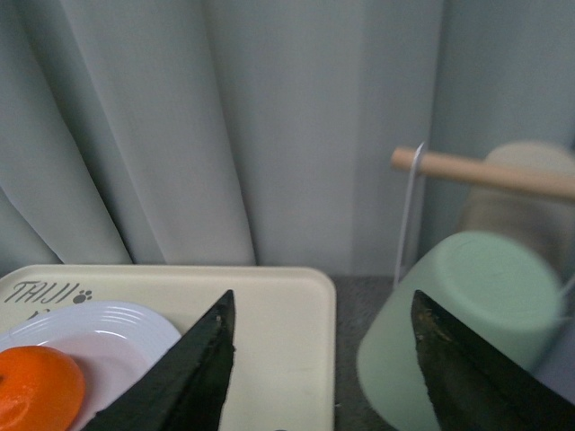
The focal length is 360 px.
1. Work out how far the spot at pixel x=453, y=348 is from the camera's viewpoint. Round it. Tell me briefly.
It's 8 centimeters away.
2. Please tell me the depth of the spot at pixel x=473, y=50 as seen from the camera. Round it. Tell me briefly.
Close to 27 centimeters.
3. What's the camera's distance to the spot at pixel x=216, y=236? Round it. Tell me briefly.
Approximately 37 centimeters.
